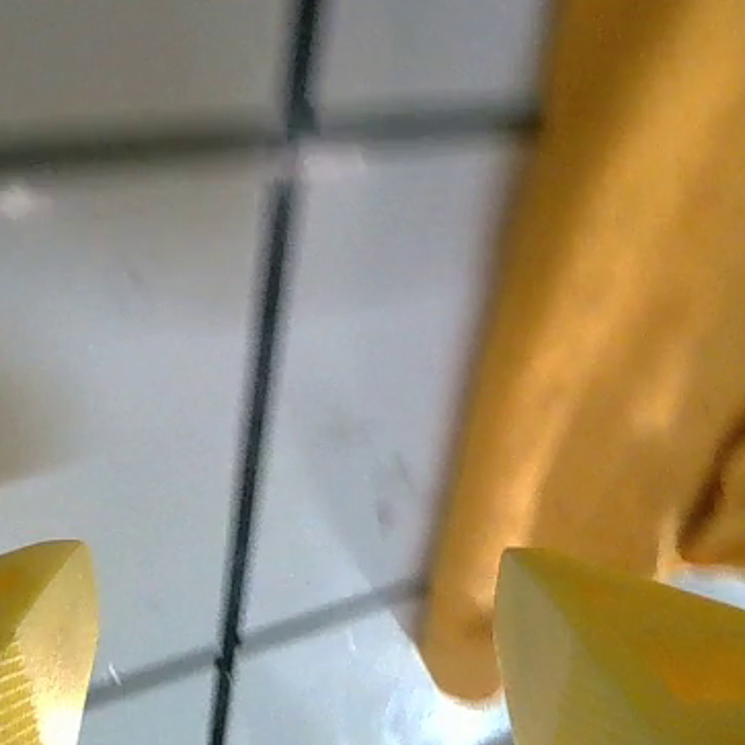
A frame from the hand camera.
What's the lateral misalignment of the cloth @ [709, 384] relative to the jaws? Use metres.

Close to 0.082 m right.

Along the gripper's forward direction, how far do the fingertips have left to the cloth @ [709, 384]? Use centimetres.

Roughly 6.5 cm.

